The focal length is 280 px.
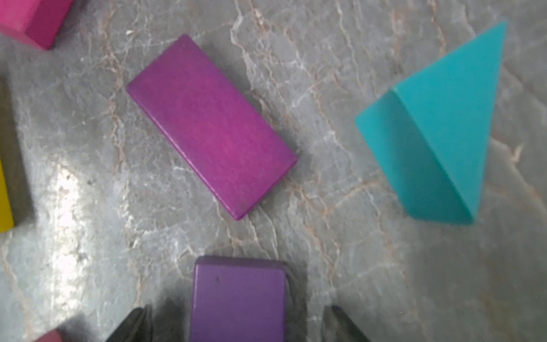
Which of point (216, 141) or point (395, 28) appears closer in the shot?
point (216, 141)

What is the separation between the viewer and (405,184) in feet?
0.34

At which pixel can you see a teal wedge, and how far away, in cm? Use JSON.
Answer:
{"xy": [442, 128], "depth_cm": 8.5}

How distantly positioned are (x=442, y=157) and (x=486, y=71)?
0.093 feet

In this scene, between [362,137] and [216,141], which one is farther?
[362,137]

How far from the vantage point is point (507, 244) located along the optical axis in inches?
4.58

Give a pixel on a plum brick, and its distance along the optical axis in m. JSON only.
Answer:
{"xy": [212, 124], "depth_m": 0.093}

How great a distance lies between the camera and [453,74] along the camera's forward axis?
8.8 centimetres

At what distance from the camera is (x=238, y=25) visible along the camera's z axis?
0.11 m

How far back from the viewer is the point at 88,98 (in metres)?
0.10

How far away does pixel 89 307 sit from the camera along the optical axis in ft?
0.31

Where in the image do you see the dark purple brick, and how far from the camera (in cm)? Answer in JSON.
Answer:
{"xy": [238, 336], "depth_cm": 8.7}

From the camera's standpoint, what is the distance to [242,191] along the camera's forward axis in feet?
0.30

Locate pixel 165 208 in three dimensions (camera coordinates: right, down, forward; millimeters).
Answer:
(-41, 13, 101)

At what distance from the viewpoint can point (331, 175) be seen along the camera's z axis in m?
0.11

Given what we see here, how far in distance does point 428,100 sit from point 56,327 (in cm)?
14.1

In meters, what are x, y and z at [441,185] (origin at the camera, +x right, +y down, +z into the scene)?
(0.047, 0.004, 0.087)

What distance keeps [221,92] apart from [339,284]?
0.08 m

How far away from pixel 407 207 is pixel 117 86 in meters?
0.12
